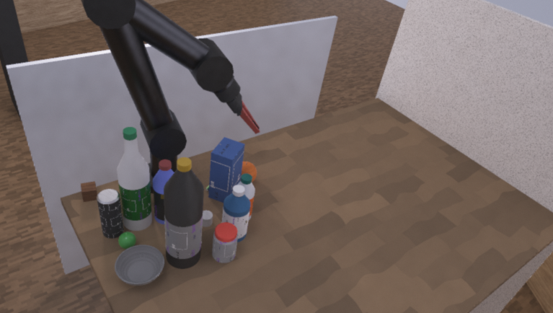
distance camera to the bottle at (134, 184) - 101.1 cm
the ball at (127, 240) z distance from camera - 103.7 cm
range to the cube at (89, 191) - 114.6 cm
